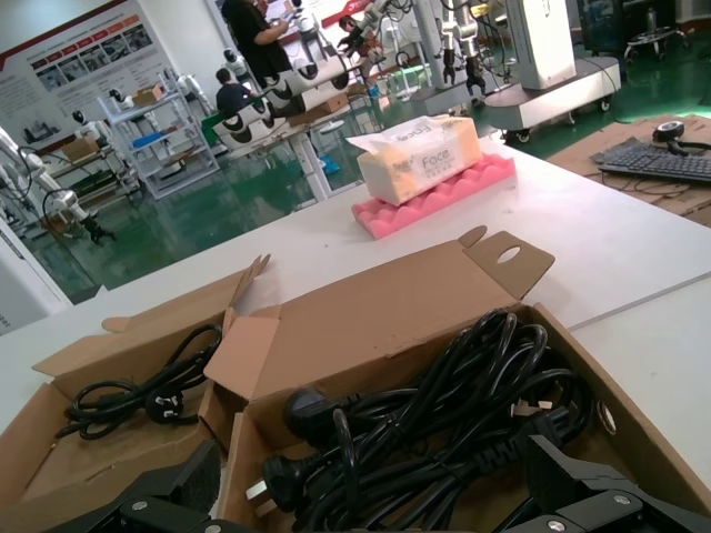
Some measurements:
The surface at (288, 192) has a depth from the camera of 395.6 cm.
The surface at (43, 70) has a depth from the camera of 552.6 cm.
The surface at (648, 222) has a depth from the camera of 41.7 cm.
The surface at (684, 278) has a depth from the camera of 34.0 cm.
